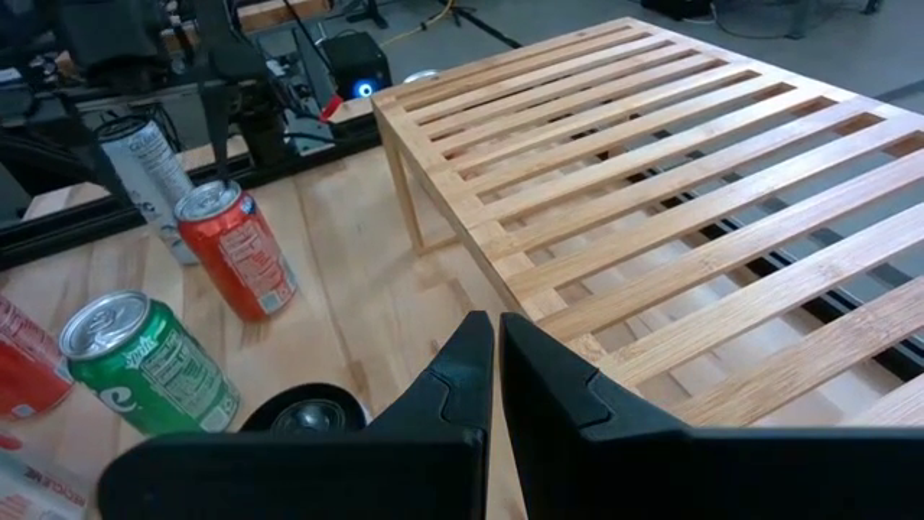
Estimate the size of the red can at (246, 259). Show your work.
True span ≈ 13.0 cm
Edges: (196, 187), (280, 308)
Span in the image = √((280 - 196)² + (308 - 187)²) = 147 px
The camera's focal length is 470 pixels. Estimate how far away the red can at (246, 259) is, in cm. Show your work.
Depth = focal length · true span / span in the image = 470 · 13.0 / 147 = 41.6 cm
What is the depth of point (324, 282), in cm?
47.4
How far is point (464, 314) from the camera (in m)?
0.416
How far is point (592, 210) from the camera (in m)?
0.236
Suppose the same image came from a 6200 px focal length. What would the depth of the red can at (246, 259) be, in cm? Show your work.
Depth = focal length · true span / span in the image = 6200 · 13.0 / 147 = 548.3 cm
